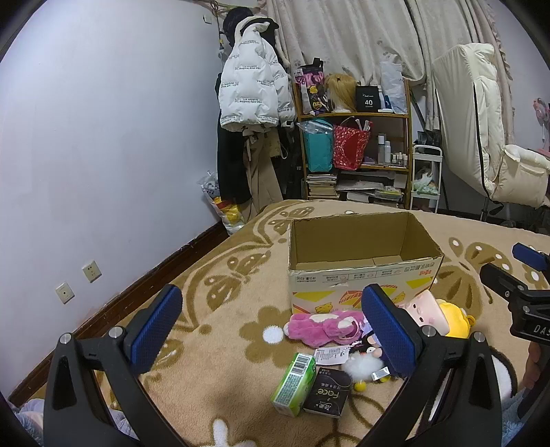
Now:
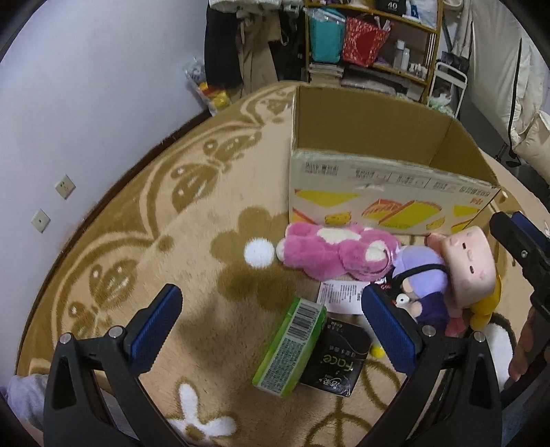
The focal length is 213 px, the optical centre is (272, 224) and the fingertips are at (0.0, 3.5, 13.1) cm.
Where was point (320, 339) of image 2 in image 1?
[316, 381]
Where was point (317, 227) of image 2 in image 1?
[310, 314]
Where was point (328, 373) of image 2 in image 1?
[322, 400]
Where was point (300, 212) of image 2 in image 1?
[298, 306]
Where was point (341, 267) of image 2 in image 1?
[325, 335]
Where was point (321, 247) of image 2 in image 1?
[311, 325]
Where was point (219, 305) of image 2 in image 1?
[246, 366]
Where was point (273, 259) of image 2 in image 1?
[282, 337]
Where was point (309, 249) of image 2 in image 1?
[303, 326]
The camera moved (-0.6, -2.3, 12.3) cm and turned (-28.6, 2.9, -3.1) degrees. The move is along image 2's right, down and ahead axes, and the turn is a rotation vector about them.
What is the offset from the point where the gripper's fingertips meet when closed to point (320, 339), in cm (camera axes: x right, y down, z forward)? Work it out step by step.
In image 1: (316, 381)
Lens distortion: too large to triangulate
Estimated depth ≈ 15.5 cm
Right of the camera ≈ 4.1 cm
Down from the camera ≈ 9.6 cm
From the fingertips = (right, down, depth) - fingertips = (4.1, 9.6, 15.5) - (0.0, 3.5, 13.1) = (4.1, 6.1, 2.4) cm
Would the fingertips close on that exact spot? no
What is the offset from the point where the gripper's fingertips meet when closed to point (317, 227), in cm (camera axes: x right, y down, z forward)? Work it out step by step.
In image 1: (310, 314)
Lens distortion: too large to triangulate
Estimated depth ≈ 20.5 cm
Right of the camera ≈ 4.5 cm
Down from the camera ≈ 0.3 cm
From the fingertips = (right, down, depth) - fingertips = (4.5, 0.3, 20.5) - (0.0, 3.5, 13.1) = (4.5, -3.2, 7.4) cm
Would the fingertips close on that exact spot? no
